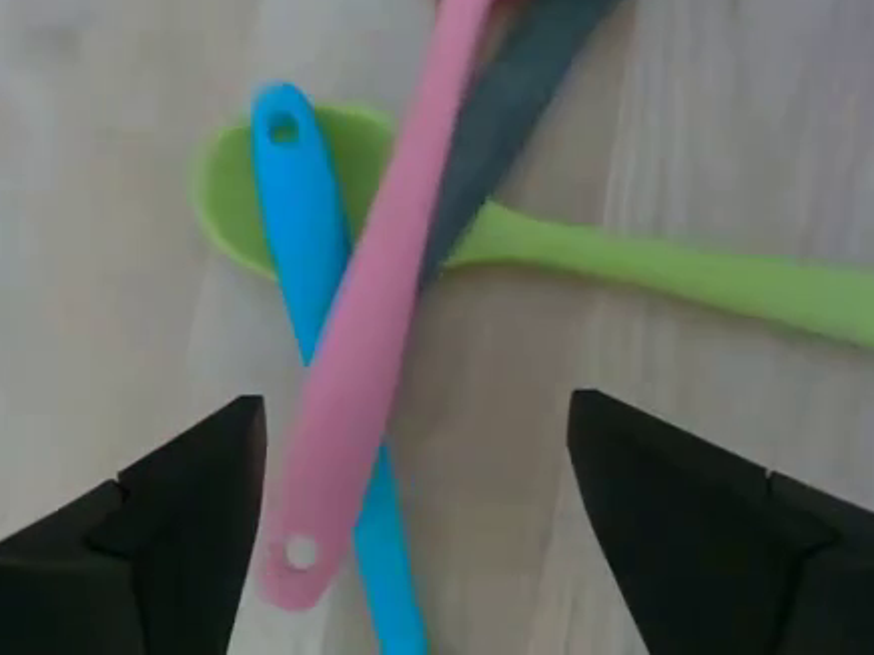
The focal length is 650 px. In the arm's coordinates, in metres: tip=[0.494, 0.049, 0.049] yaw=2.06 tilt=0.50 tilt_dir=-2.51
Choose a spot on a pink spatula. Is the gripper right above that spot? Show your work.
Pink spatula: at (377, 275)
Going straight down, the gripper lands at: (410, 408)
Offset right in the image ≈ -0.006 m
Offset up in the image ≈ 0.026 m
Image right, in the arm's axes = (cos(yaw), sin(yaw)) = (cos(2.06), sin(2.06)) = (-0.470, 0.883)
Image up, in the arm's axes = (-sin(yaw), cos(yaw)) = (-0.883, -0.470)
Move = offset right × image right + offset up × image up = -0.006 × (-0.470, 0.883) + 0.026 × (-0.883, -0.470) = (-0.020, -0.018) m
Goal = tip + move = (0.494, 0.049) + (-0.020, -0.018) = (0.474, 0.031) m
Distance to move = √((-0.020)² + (-0.018)²) = 0.027 m
Lined up (within 0.02 m)? 0.027 ≥ 0.02, so no
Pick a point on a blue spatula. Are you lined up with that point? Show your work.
Blue spatula: at (303, 225)
Going straight down, the gripper lands at: (410, 408)
Offset right in the image ≈ -0.022 m
Offset up in the image ≈ 0.039 m
Image right, in the arm's axes = (cos(yaw), sin(yaw)) = (cos(2.06), sin(2.06)) = (-0.470, 0.883)
Image up, in the arm's axes = (-sin(yaw), cos(yaw)) = (-0.883, -0.470)
Move = offset right × image right + offset up × image up = -0.022 × (-0.470, 0.883) + 0.039 × (-0.883, -0.470) = (-0.024, -0.038) m
Goal = tip + move = (0.494, 0.049) + (-0.024, -0.038) = (0.470, 0.011) m
Distance to move = √((-0.024)² + (-0.038)²) = 0.045 m
Lined up (within 0.02 m)? 0.045 ≥ 0.02, so no
